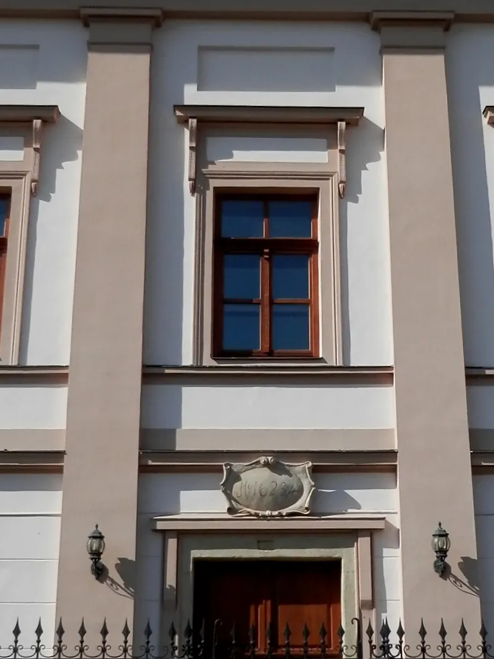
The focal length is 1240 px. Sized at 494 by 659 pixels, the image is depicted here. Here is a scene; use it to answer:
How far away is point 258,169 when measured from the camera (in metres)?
11.4

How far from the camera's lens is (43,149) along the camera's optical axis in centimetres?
1136

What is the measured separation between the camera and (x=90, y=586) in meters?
9.94

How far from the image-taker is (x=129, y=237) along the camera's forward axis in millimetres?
10943

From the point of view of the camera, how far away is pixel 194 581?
33.5 ft

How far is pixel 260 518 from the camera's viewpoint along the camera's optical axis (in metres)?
10.3

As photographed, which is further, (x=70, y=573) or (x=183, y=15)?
(x=183, y=15)

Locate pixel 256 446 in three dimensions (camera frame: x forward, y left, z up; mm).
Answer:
(10466, -80, -980)

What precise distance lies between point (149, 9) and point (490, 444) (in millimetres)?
5120

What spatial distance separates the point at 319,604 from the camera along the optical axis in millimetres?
10267

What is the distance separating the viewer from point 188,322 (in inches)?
428

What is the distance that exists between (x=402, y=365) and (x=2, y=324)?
351cm

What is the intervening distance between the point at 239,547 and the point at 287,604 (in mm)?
610

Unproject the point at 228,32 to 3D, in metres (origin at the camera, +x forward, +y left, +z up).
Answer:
(11.78, 0.17, 2.85)

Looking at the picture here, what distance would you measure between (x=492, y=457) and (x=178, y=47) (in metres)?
4.81

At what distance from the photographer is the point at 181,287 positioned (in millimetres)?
10976

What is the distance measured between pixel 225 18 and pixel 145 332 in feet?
10.7

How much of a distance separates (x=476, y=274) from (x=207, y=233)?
244 cm

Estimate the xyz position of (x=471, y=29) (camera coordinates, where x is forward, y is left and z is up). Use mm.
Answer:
(11839, -2167, 2897)
